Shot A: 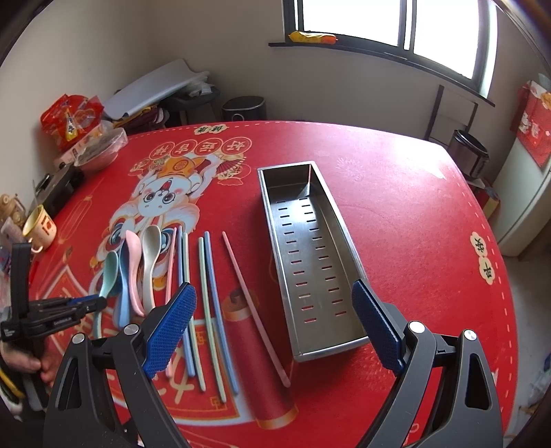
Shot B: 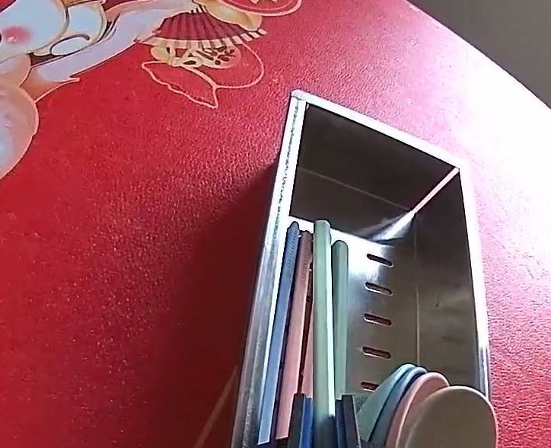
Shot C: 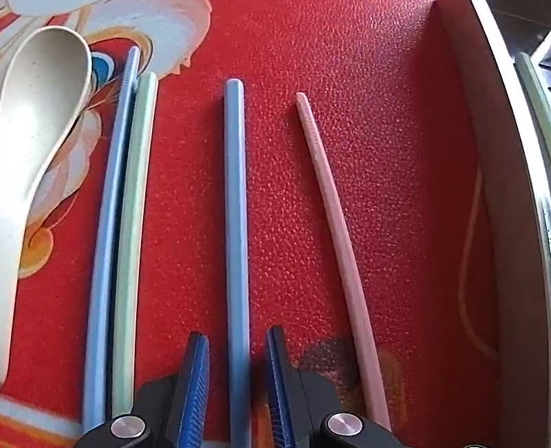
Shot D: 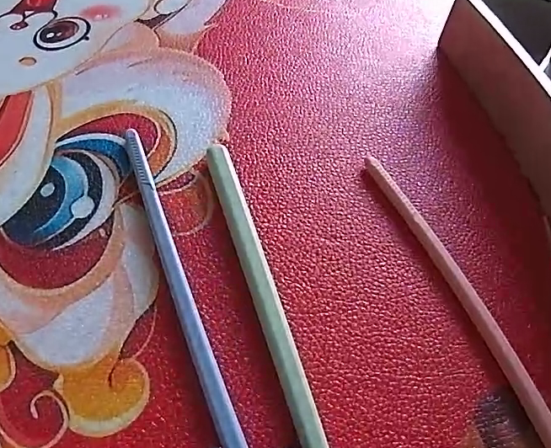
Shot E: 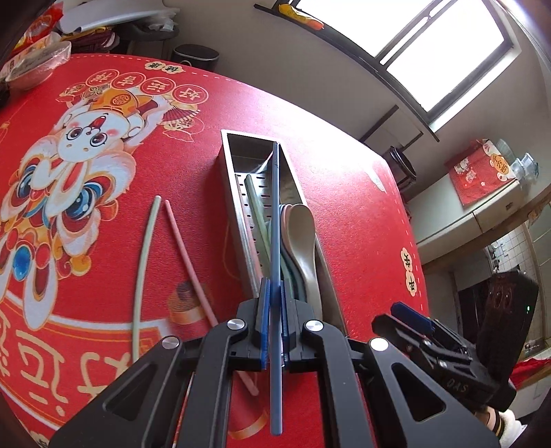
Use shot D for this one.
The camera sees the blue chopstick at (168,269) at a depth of 15 cm.
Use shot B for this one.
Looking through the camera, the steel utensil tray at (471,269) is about 18 cm away.
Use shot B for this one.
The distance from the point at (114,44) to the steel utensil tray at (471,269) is 22 cm.
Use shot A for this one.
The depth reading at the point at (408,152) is 43 cm.
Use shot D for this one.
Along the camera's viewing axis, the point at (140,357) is 13 cm out.
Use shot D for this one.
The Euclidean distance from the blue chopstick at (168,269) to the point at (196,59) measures 11 cm.
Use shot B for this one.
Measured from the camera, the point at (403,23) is 37 cm away.
